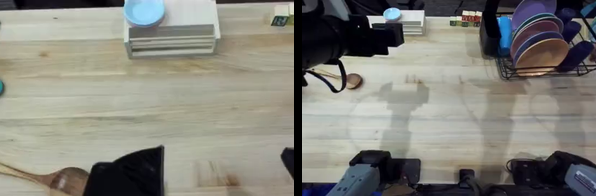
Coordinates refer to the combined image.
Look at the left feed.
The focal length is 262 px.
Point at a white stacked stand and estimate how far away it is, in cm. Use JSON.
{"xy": [171, 32], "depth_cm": 51.5}
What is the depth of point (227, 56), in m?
0.54
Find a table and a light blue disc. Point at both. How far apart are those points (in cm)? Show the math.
Table: at (174, 108), depth ≈ 50.5 cm
Light blue disc: at (144, 11), depth ≈ 50.5 cm
Gap across the image ≈ 19.6 cm
Depth gap = 50.5 - 50.5 = 0.0 cm
Total distance = √(gap across the image² + depth gap²) = √(19.6² + 0.0²) = 19.6 cm
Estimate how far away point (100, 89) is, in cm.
52.3
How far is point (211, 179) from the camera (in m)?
0.46
